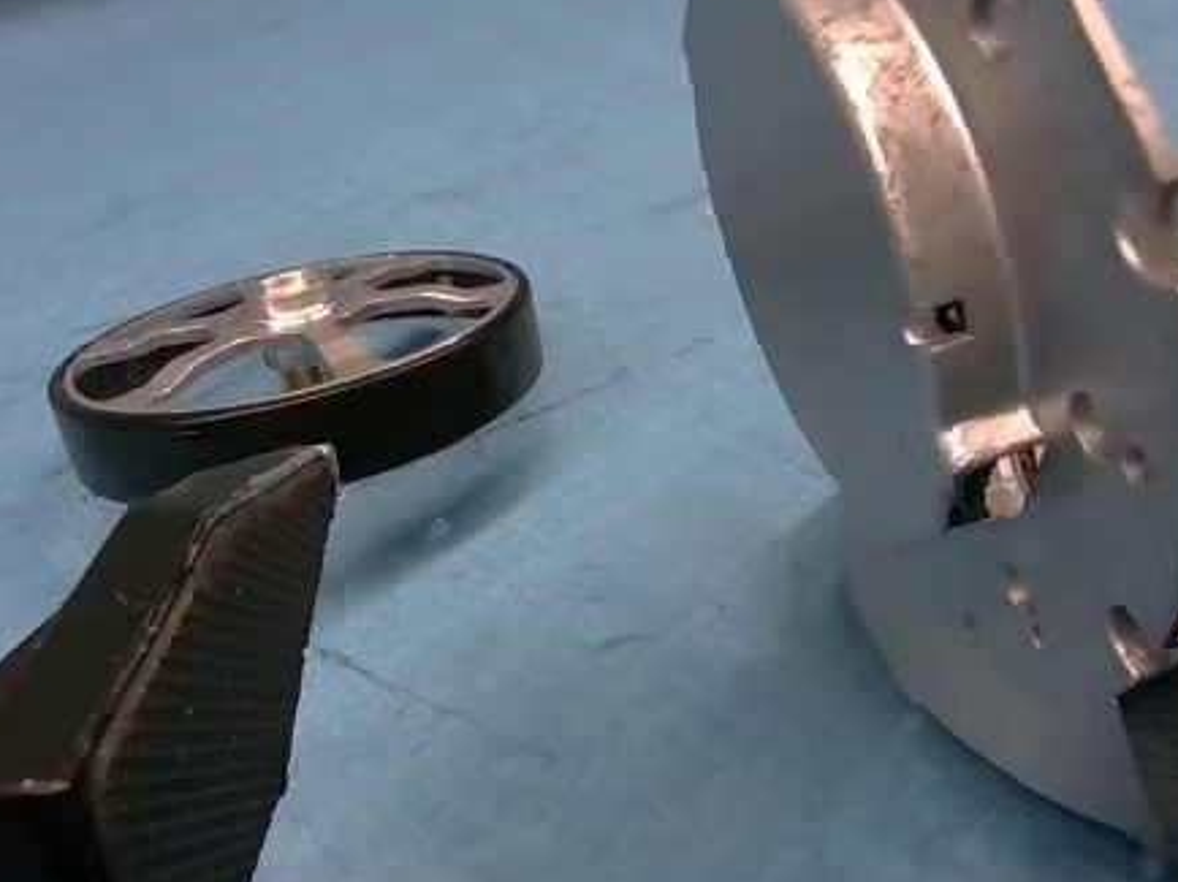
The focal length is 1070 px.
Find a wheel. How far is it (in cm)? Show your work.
Position in the image: (378, 359)
Edge pixels: (53, 406), (538, 345)
Size in the image = √((538 − 53)² + (406 − 345)²) = 489 px
Physical size ≈ 7.9 cm
Depth = focal length × physical size / size in the image = 1070 × 7.9 / 489 = 17.3 cm
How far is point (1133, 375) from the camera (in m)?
0.074
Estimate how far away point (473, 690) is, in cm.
16.1
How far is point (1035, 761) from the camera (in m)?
0.129
